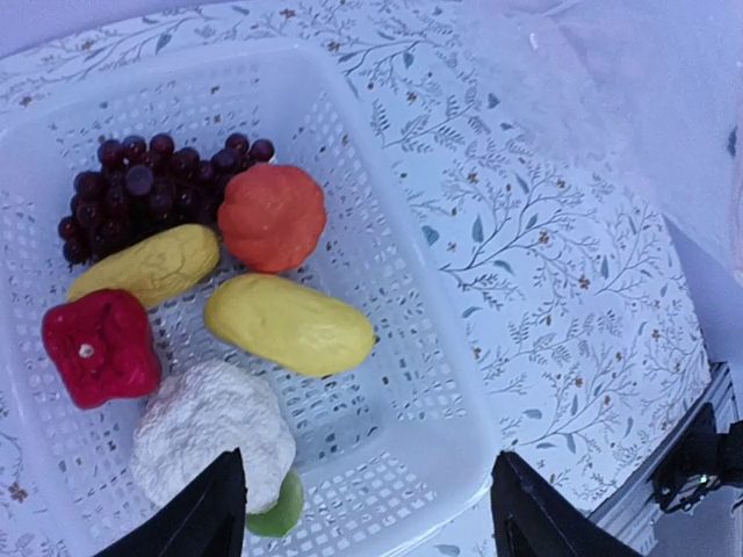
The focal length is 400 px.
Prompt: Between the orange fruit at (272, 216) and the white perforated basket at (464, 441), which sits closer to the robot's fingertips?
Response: the white perforated basket

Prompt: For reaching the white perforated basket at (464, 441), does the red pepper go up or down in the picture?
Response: down

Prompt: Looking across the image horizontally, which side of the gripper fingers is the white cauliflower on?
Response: left

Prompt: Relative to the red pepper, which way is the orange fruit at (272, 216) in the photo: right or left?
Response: right

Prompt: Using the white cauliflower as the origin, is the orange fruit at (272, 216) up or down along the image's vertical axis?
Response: up

